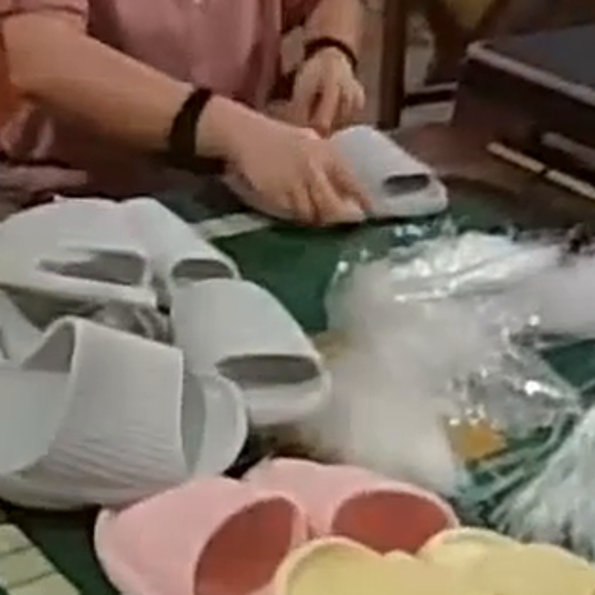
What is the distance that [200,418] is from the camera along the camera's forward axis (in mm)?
887

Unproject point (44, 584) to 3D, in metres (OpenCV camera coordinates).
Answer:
(-0.159, 0.180, 0.791)

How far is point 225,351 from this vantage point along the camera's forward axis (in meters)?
0.988

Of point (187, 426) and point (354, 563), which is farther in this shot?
point (187, 426)

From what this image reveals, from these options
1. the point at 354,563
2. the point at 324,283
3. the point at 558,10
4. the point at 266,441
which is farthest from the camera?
the point at 558,10

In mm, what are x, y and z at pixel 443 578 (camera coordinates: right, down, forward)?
(81, 157, 718)

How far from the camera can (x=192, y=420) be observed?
0.883 m

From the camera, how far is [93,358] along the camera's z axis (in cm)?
82.2

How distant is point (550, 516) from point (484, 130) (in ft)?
3.291

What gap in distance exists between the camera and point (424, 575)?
2.372ft

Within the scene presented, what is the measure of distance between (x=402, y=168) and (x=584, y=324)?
32.9 centimetres

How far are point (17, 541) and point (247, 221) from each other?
0.678 m

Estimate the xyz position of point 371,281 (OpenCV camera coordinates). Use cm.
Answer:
(6.8, -1.4, 121.9)

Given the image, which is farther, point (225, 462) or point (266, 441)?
point (266, 441)

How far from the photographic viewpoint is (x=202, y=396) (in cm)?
90.1

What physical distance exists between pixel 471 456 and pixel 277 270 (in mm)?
376

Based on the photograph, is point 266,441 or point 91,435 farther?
point 266,441

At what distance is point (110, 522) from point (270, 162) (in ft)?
1.957

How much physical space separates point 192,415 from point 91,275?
168 millimetres

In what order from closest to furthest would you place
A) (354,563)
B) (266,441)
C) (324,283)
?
(354,563) < (266,441) < (324,283)

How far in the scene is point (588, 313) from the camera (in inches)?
49.30

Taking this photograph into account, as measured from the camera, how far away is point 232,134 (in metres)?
1.356

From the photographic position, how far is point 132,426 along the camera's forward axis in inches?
32.26
